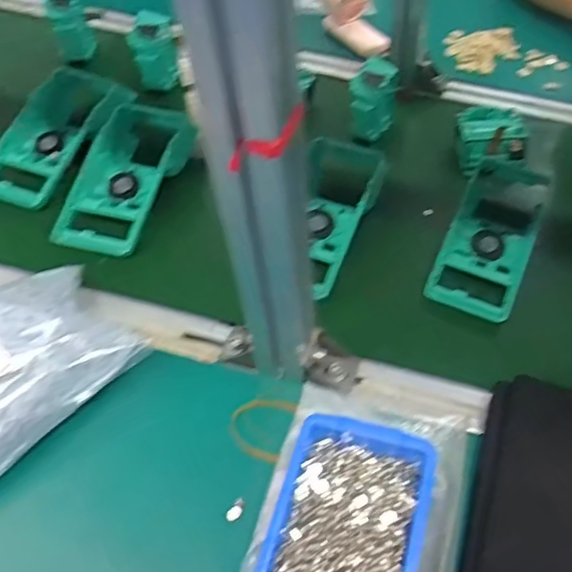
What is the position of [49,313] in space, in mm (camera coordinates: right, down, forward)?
(-188, 21, 514)

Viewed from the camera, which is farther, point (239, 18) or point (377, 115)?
point (377, 115)

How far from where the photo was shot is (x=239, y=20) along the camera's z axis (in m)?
0.246

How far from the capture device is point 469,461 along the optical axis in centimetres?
44.1

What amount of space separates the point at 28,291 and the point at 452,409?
1.224 feet

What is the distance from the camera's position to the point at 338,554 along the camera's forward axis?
390 mm

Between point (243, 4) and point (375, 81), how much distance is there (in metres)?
0.438

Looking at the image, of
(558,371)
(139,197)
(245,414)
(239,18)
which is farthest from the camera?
(139,197)

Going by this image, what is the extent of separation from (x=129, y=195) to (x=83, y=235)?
0.059m

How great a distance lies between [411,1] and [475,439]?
19.81 inches

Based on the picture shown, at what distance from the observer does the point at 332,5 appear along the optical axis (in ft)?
2.539

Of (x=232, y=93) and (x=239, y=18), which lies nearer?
(x=239, y=18)

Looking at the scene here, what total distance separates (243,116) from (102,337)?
270 mm

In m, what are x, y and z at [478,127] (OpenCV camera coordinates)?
(0.223, -0.183, 0.641)

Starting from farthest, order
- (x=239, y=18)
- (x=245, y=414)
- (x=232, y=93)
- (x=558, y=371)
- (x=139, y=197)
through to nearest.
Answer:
(x=139, y=197) > (x=558, y=371) > (x=245, y=414) > (x=232, y=93) > (x=239, y=18)

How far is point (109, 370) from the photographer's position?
0.488 meters

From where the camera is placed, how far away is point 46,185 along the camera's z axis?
65.6 cm

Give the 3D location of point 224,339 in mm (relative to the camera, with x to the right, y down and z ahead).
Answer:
(-51, 47, 536)

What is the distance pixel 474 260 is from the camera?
550mm

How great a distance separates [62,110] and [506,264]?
0.532 m

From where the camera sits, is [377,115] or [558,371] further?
[377,115]

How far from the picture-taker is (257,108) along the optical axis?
11.02 inches

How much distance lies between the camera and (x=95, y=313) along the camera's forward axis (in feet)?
1.844
